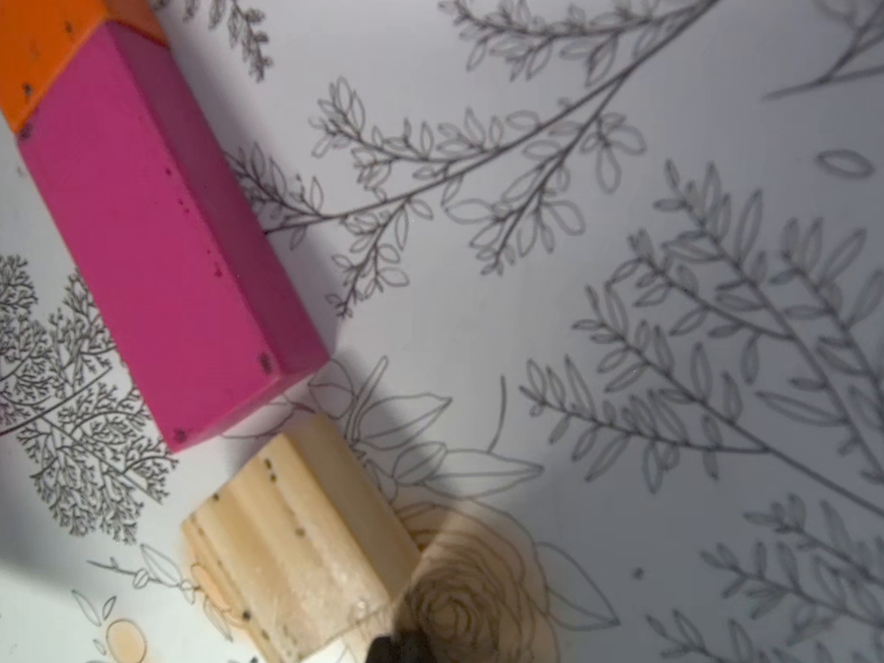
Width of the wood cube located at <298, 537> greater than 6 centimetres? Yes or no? no
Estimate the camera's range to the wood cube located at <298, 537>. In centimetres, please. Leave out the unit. 8.5
